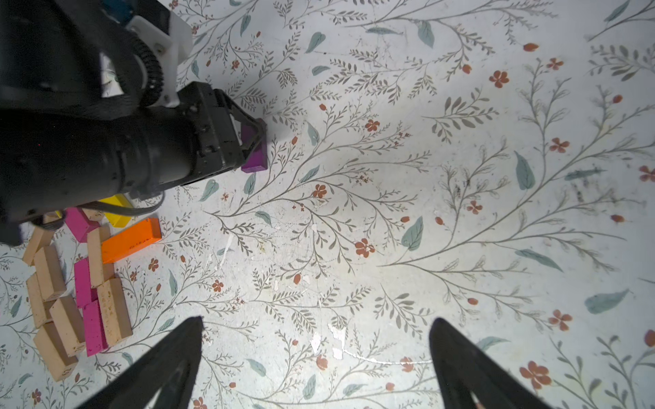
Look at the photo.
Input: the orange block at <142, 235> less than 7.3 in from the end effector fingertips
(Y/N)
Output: N
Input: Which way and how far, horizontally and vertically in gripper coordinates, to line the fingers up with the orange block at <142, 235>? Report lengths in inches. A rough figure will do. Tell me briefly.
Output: It's 9 in left and 3 in down.
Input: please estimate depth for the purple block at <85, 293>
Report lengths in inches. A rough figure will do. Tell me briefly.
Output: It's 12 in away.
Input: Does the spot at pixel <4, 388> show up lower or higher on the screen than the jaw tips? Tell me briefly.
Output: The spot at pixel <4, 388> is lower in the image.
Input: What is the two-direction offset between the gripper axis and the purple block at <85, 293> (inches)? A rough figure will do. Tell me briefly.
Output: The gripper should go 13 in left and 6 in down.
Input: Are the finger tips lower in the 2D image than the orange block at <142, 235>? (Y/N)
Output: Y.
